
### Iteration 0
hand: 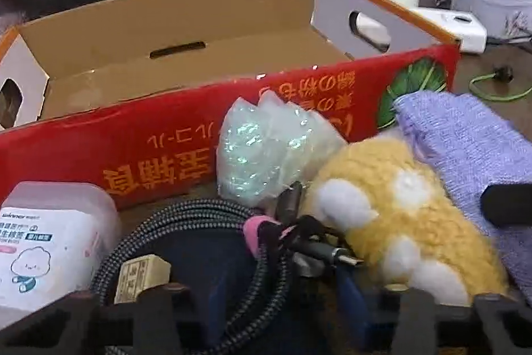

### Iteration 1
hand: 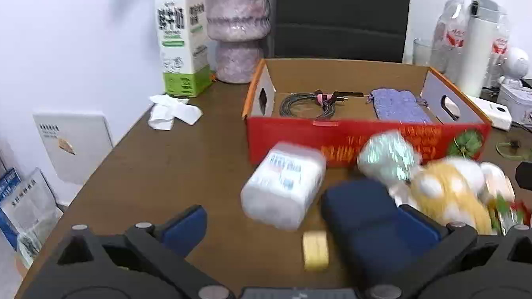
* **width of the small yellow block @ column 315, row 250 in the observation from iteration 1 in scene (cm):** 2.3
